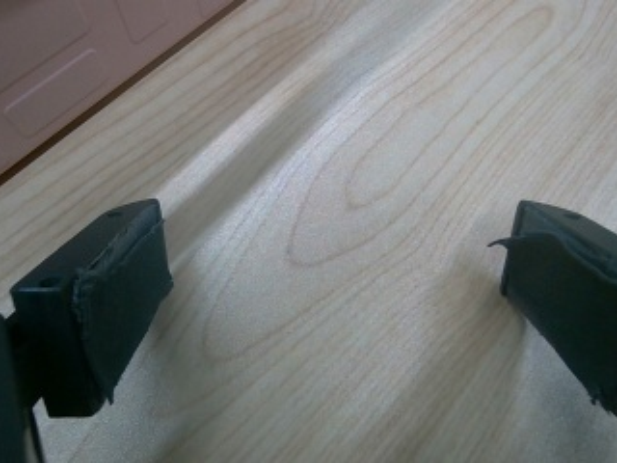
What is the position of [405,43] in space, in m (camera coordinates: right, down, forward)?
(0.031, -0.060, 0.134)

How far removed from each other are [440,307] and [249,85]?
0.083 m

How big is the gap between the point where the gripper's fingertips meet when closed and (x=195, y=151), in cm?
4.7

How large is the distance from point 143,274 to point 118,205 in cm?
3.8

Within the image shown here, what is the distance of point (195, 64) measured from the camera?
0.129 m

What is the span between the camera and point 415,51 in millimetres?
133

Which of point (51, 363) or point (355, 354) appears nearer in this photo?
point (51, 363)

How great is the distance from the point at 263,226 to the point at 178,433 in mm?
51

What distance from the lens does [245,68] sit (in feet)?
0.423

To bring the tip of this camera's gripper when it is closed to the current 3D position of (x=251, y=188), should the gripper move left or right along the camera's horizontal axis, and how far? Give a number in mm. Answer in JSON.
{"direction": "left", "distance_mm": 24}

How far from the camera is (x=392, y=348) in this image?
9.6cm

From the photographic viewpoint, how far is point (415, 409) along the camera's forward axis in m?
0.090

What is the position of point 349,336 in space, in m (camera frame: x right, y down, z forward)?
(0.010, 0.024, 0.096)

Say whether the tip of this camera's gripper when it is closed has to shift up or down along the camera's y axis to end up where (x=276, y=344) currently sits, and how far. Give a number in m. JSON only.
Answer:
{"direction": "down", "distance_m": 0.024}

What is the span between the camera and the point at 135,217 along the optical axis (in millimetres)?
81

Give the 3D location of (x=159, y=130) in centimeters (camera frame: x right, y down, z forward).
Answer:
(-4.3, -2.9, 11.9)

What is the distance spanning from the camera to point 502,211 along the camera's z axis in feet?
0.363

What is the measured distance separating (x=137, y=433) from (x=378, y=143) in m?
0.093

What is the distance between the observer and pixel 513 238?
87 mm

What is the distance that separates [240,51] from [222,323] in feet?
0.281

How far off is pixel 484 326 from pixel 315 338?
0.131 ft

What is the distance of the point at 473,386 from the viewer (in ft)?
0.303

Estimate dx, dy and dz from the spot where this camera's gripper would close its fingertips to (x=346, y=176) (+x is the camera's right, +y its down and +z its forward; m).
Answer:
(0.001, -0.017, 0.002)

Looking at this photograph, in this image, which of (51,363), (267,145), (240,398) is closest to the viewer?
(51,363)

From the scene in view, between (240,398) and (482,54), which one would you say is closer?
(240,398)

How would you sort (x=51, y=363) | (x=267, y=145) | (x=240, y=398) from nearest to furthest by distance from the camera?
(x=51, y=363) < (x=240, y=398) < (x=267, y=145)

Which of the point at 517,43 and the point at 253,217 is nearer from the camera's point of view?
the point at 253,217
